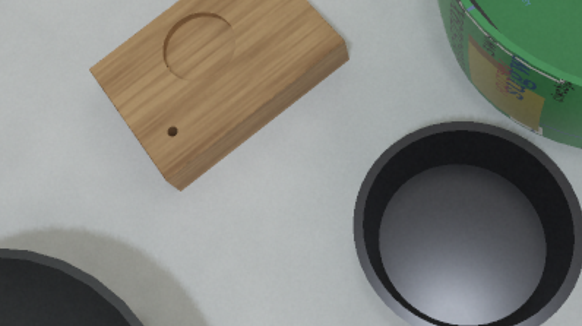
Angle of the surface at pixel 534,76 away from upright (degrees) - 1 degree
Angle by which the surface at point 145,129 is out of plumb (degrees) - 90 degrees
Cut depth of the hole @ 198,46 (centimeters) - 0.4 centimetres
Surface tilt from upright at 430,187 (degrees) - 90 degrees
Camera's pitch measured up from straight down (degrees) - 19 degrees
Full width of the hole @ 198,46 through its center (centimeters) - 2.9 centimetres
